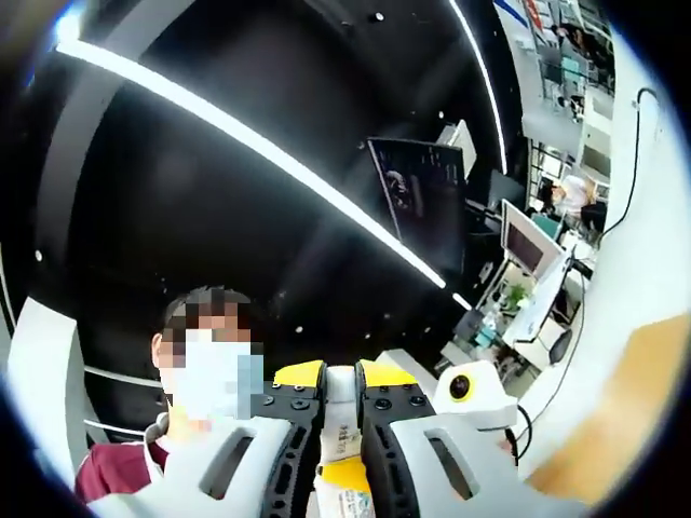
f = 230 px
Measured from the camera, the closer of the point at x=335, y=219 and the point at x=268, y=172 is the point at x=268, y=172.
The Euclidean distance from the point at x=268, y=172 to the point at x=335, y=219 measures 1.11 m.
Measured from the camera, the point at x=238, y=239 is 2.50 m away.
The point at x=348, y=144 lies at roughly 2.70 m from the camera.
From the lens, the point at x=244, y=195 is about 2.29 m away.
